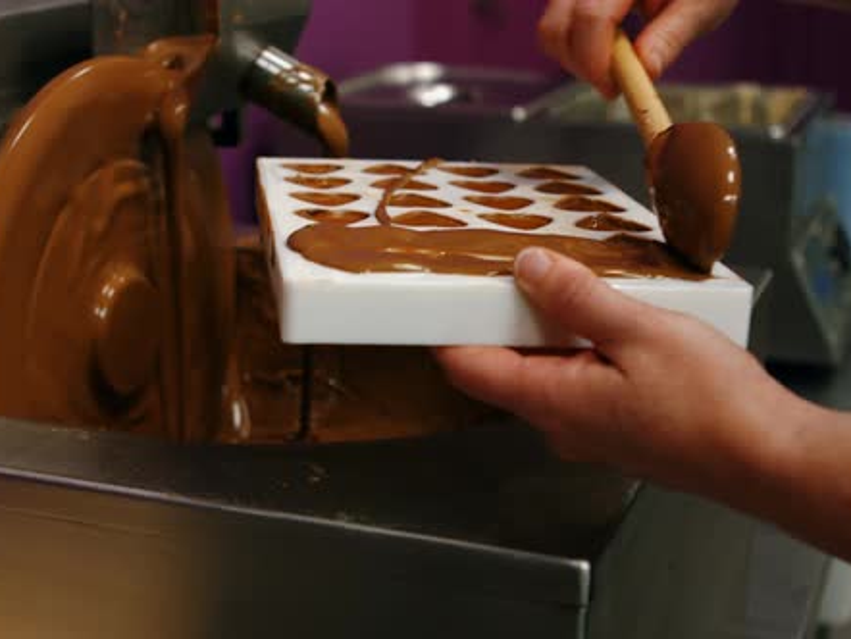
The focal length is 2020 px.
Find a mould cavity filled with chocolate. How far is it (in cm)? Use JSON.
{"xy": [332, 216], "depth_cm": 94.8}
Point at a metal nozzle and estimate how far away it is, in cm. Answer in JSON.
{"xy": [297, 95], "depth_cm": 115.0}
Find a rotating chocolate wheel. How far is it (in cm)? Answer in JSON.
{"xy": [97, 258], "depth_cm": 101.9}
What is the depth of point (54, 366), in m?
0.977
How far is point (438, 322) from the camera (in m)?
0.849
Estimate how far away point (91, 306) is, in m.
1.010
